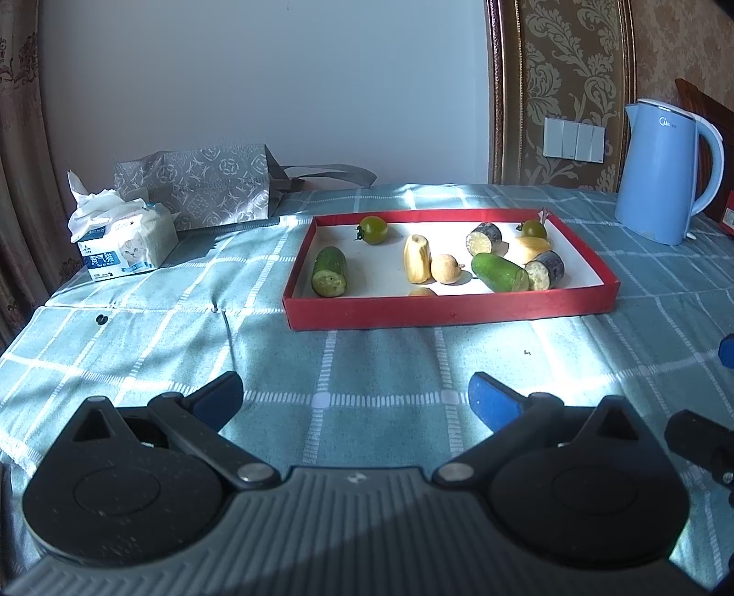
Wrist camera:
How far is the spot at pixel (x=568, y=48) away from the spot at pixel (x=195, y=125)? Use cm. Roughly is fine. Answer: 89 cm
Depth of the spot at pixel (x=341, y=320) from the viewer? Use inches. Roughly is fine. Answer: 11 in
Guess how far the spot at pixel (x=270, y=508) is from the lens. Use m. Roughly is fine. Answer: 0.05 m
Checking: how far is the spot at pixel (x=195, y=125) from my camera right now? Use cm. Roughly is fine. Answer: 71 cm
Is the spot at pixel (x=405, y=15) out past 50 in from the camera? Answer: No
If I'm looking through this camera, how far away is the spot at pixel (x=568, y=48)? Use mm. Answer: 489 mm
